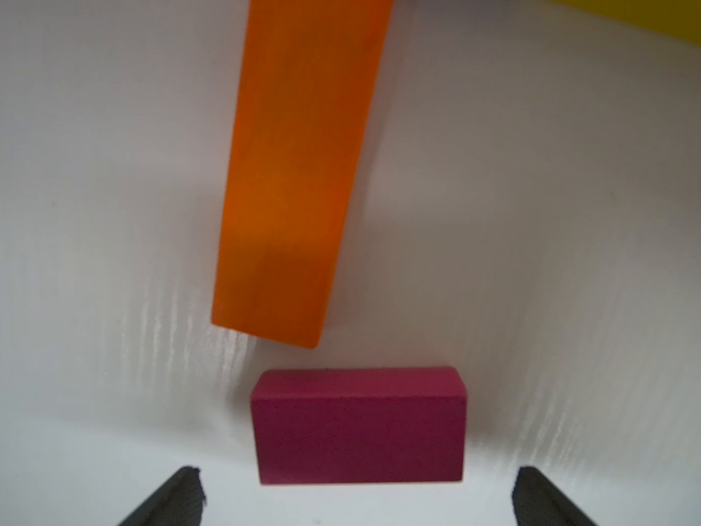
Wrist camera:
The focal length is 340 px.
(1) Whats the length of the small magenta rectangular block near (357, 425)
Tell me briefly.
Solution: Maybe 60 millimeters.
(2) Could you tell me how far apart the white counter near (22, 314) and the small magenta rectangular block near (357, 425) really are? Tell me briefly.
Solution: Close to 103 millimeters.
